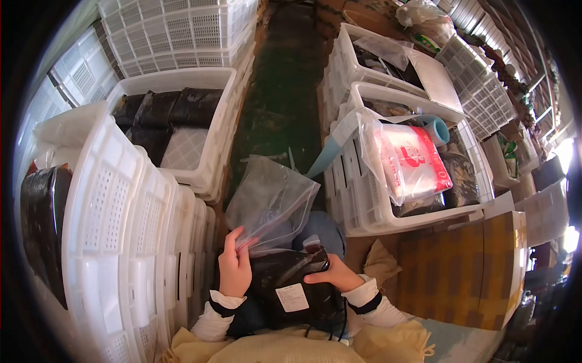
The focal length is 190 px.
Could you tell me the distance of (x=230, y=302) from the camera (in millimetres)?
261

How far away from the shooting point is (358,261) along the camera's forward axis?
67.9 cm

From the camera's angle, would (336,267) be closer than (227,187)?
Yes

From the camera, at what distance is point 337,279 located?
12.22 inches

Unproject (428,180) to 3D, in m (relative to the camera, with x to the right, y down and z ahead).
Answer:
(0.327, -0.011, 0.383)

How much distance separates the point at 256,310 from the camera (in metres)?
0.337

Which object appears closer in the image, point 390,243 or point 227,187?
point 390,243

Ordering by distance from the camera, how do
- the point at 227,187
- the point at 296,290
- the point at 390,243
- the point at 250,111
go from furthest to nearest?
the point at 250,111
the point at 227,187
the point at 390,243
the point at 296,290

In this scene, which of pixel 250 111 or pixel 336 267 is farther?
pixel 250 111

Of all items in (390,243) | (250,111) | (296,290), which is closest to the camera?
(296,290)

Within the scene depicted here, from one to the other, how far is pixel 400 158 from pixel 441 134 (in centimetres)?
24.6

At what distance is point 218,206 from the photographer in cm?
67.3

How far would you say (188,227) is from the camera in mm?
349

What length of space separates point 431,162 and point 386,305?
0.382m

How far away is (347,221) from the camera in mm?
526

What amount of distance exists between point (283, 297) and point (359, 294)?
0.478 feet

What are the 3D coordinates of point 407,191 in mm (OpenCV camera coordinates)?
(235, 13, 352)

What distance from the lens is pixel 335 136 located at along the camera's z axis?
48.9 cm

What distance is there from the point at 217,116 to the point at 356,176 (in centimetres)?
40.9

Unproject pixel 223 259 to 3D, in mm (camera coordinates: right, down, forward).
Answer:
(-131, 131, 292)

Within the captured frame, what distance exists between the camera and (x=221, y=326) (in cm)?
25.4

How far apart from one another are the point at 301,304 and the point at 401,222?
259 mm

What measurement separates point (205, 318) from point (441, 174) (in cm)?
65.4
